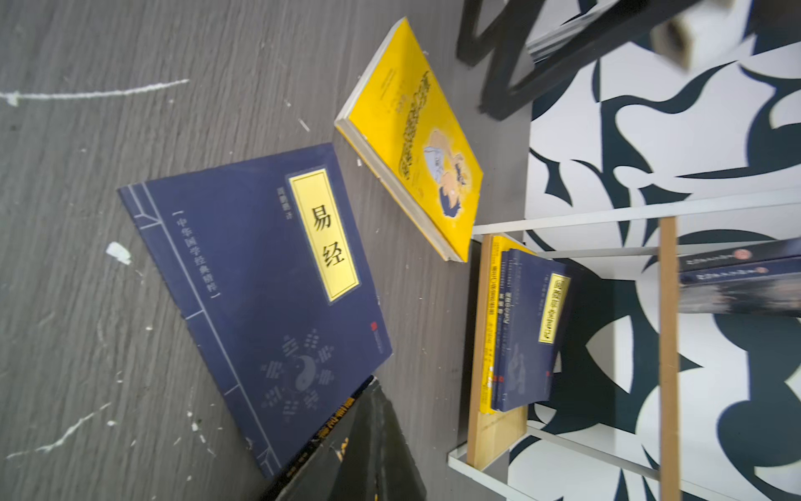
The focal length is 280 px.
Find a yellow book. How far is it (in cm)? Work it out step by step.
Pixel: (396, 122)
Endpoints: (368, 66), (464, 261)
Apparent size = √((464 − 368)² + (261 − 66)²) = 217 px
Actual size ≈ 21.7 cm
Depth = focal length × actual size / apparent size = 280 × 21.7 / 217 = 28.0 cm
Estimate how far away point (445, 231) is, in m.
0.32
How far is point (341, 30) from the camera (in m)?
0.24
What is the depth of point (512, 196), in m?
0.53
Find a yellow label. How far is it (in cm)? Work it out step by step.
Pixel: (310, 185)
Endpoints: (306, 173), (345, 292)
Apparent size = √((345 − 306)² + (292 − 173)²) = 125 px
Actual size ≈ 9.2 cm
Depth = focal length × actual size / apparent size = 280 × 9.2 / 125 = 20.6 cm
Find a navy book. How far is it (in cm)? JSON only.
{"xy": [248, 230], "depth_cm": 17.8}
